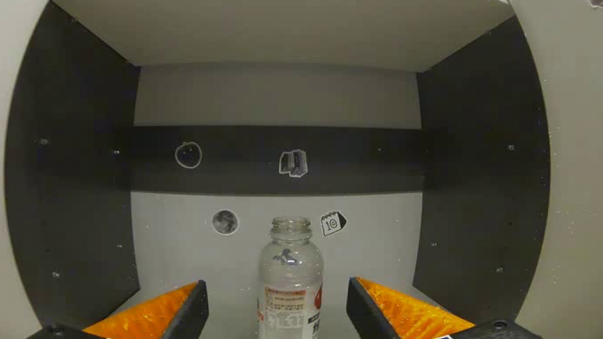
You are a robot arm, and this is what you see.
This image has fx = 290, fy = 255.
(1) what is distance of the spot at pixel [336, 42] to the camera
Give it in inches. Answer in a sentence.
Solution: The estimated depth of the spot at pixel [336, 42] from the camera is 13.0 in.
(2) Please give distance of the spot at pixel [111, 312] from the spot at pixel [101, 114]. Give it in inches. Answer in a sentence.
Solution: The straight-line distance between the spot at pixel [111, 312] and the spot at pixel [101, 114] is 12.0 in.
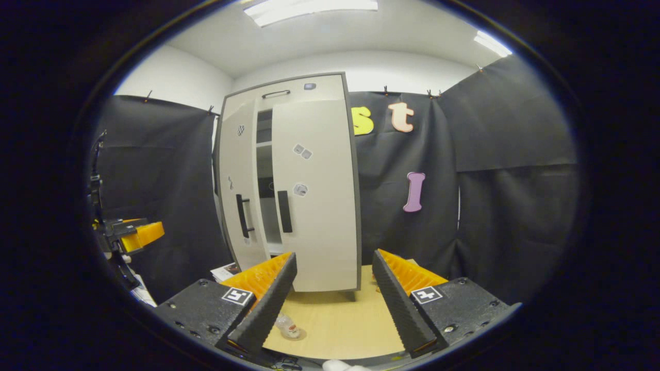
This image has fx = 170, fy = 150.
(3) what is distance of the spot at pixel [417, 237] to the camera
Give it in inches. Answer in a sentence.
Solution: The estimated depth of the spot at pixel [417, 237] from the camera is 39.6 in.
(4) Please give distance of the spot at pixel [313, 120] from the spot at pixel [317, 102]. Give it in inches. Answer in a sentence.
Solution: The straight-line distance between the spot at pixel [313, 120] and the spot at pixel [317, 102] is 3.2 in.
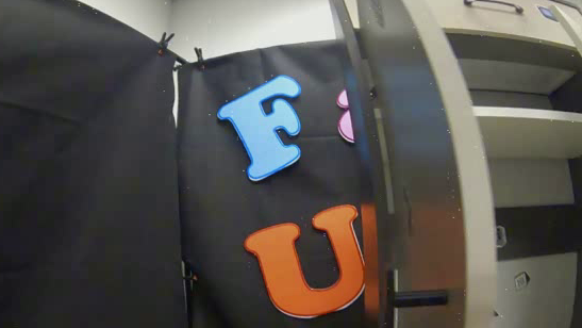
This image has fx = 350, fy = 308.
(5) what is distance of the spot at pixel [62, 95] to the camera
Give it in inches. Answer in a sentence.
Solution: The estimated depth of the spot at pixel [62, 95] from the camera is 24.3 in.
(6) Please give distance of the spot at pixel [4, 234] from the spot at pixel [246, 212]. Give it in inches. Answer in a sentence.
Solution: The straight-line distance between the spot at pixel [4, 234] and the spot at pixel [246, 212] is 25.8 in.
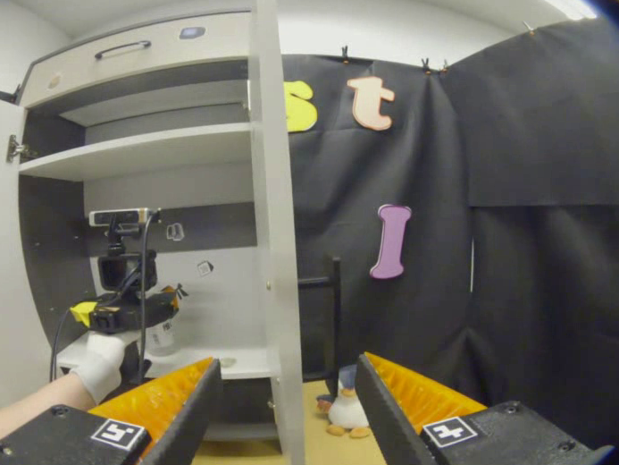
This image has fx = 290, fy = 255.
(7) what is distance of the spot at pixel [174, 228] to the camera
Give it in inches. Answer in a sentence.
Solution: The estimated depth of the spot at pixel [174, 228] from the camera is 25.1 in.
(8) Please give distance of the spot at pixel [259, 423] from the spot at pixel [136, 84]. Give it in inches. Answer in a sentence.
Solution: The straight-line distance between the spot at pixel [259, 423] and the spot at pixel [136, 84] is 34.8 in.
